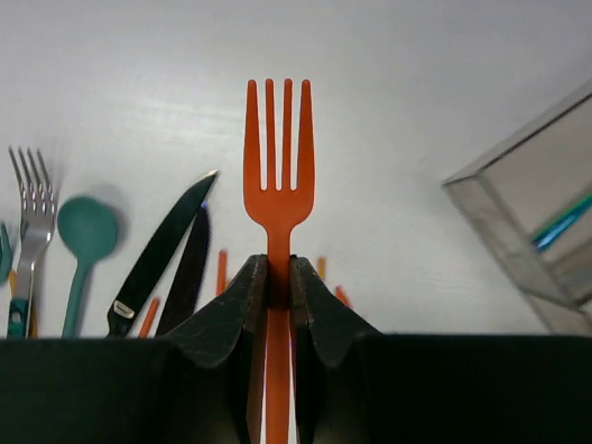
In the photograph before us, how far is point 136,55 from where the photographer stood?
0.938 ft

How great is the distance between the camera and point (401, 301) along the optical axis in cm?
27.9

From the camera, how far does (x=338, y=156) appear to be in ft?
0.92

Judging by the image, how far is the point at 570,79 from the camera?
10.69 inches

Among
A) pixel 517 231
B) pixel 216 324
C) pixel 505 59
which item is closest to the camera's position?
pixel 216 324

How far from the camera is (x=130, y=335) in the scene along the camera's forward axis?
288mm

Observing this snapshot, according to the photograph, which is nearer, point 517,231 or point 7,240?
point 517,231

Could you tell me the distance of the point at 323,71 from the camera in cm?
27.9

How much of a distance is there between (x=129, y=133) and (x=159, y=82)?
4.0cm

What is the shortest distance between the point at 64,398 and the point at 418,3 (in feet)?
0.99

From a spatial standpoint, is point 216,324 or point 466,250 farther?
point 466,250

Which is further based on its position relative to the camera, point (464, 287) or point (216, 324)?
point (464, 287)

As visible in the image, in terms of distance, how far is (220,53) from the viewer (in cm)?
28.3

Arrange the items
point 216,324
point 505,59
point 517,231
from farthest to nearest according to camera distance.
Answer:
point 505,59 → point 517,231 → point 216,324

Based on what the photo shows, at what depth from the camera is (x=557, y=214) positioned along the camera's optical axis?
0.27 metres

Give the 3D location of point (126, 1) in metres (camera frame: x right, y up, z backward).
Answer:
(-0.115, 0.149, -0.286)

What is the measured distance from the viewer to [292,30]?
0.919ft

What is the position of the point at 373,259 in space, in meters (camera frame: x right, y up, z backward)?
(0.048, -0.023, -0.280)

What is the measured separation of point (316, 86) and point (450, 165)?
0.318 ft

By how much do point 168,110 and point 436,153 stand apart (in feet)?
0.57

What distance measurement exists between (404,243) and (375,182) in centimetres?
4.2

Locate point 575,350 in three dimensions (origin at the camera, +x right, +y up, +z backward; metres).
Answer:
(0.021, -0.010, -0.034)

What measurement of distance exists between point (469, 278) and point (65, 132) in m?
0.28
